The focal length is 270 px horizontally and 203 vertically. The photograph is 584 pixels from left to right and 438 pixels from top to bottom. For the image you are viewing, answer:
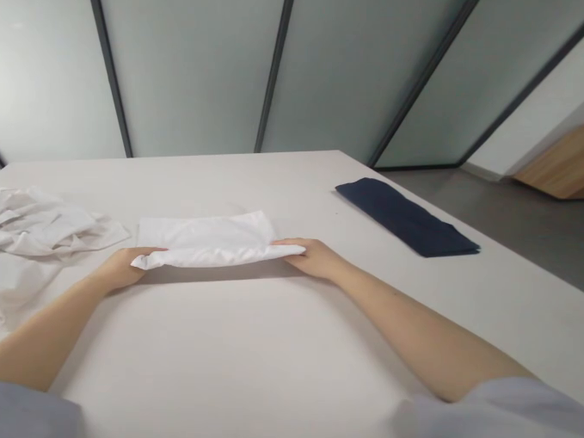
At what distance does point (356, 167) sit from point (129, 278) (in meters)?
0.85

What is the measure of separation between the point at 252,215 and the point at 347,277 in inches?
9.87

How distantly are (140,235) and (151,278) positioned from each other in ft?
0.47

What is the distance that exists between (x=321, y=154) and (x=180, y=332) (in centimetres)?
93.6

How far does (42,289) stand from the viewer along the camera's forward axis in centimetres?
31.3

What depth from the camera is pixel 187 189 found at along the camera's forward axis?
0.72 m

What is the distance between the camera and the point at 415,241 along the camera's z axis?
26.43 inches

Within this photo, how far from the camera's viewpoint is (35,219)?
1.300 ft

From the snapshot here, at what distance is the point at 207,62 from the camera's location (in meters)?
1.66

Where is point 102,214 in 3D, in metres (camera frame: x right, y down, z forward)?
(-0.406, -0.020, 0.499)

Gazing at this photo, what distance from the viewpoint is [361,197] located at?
0.79 metres

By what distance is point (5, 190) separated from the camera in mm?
405

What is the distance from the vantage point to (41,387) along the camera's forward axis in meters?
0.20

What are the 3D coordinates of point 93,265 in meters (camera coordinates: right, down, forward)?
(-0.349, 0.112, 0.397)

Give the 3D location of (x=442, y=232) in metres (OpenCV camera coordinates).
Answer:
(0.284, 0.042, 0.709)

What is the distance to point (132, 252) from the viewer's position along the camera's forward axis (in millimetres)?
369
